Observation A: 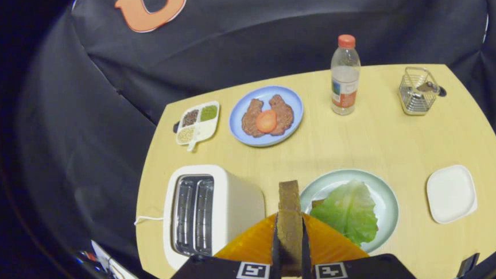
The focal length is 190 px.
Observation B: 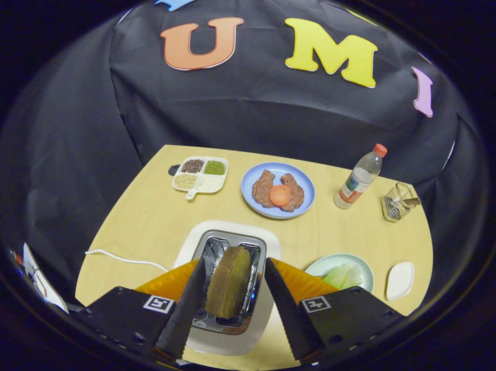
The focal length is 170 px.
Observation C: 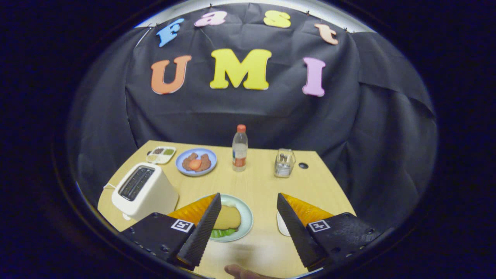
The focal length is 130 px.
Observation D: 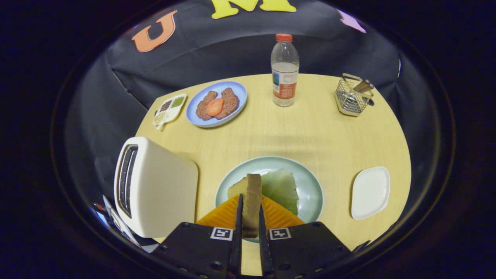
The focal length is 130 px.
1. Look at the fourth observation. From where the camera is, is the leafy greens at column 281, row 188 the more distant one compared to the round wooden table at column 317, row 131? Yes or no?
no
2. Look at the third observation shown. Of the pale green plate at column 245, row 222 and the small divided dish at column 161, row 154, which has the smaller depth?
the pale green plate
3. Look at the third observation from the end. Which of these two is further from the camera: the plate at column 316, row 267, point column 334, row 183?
point column 334, row 183
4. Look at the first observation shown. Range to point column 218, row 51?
24.3 in
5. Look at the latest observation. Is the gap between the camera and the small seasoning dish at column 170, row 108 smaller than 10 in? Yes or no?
no
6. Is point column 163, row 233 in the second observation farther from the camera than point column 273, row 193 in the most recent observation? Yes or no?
yes
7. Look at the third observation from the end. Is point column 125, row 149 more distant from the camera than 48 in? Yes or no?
no
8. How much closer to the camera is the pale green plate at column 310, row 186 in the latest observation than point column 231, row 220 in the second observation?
7.5 in
